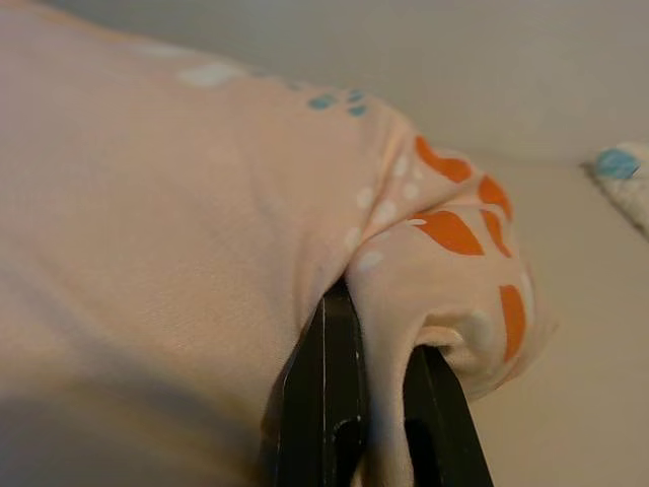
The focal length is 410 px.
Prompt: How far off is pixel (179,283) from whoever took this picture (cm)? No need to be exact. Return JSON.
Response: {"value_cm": 8}

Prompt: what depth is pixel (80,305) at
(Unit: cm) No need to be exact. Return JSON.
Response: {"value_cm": 8}

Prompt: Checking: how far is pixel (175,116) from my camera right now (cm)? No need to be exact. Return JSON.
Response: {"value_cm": 11}

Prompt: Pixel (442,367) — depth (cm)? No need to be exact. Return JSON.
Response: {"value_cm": 7}

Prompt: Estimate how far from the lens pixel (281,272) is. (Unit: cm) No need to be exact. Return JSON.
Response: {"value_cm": 9}

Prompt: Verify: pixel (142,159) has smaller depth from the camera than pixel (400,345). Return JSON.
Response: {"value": false}

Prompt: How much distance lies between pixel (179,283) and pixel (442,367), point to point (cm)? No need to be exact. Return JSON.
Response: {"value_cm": 5}

